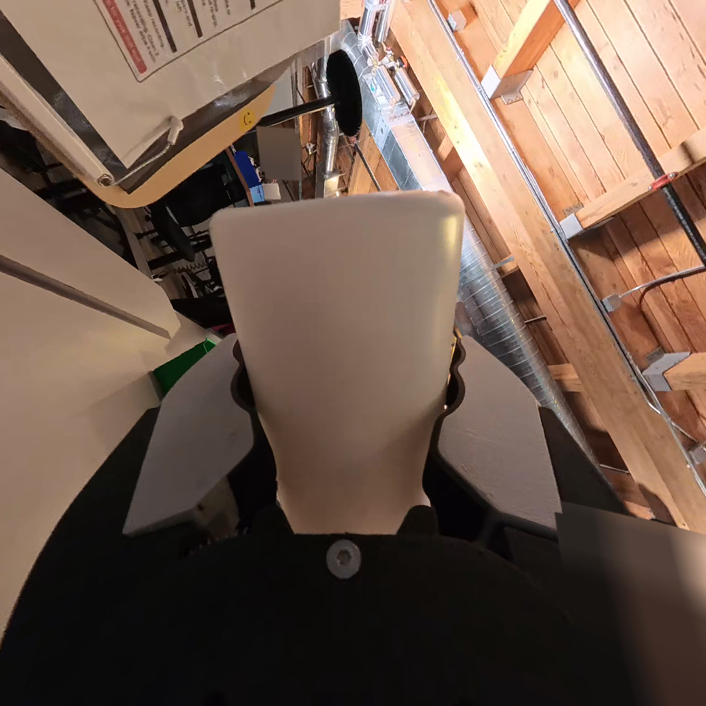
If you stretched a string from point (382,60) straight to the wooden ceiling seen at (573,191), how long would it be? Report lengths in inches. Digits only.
76.8
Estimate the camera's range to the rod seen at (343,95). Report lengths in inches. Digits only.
68.8
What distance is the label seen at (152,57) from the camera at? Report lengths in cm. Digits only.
23.4
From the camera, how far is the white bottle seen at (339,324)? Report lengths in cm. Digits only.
7.3
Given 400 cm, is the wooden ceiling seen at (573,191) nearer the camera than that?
Yep
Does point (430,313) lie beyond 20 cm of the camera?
Nope
